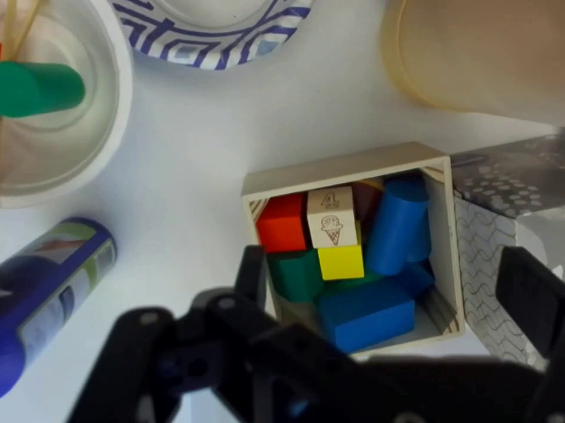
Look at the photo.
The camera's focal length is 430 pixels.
### With the gripper opened to 2 cm, will the blue block at pixel (365,312) fit between the fingers?
Nope.

### What distance separates the patterned plate at pixel (177,42) from the camera?
26.8 cm.

### How long is the blue block at pixel (365,312) at its longest point?
6.4 cm.

### Given the green cylinder at pixel (28,89) and the blue block at pixel (365,312), return the one farther from the camera.
The blue block.

### What is the true 3D distance from the patterned plate at pixel (177,42) to the blue block at pixel (365,312)?
21.3 cm.

### How far are the white block at pixel (329,201) and the red block at pixel (279,224) from each other?
3.6 cm.

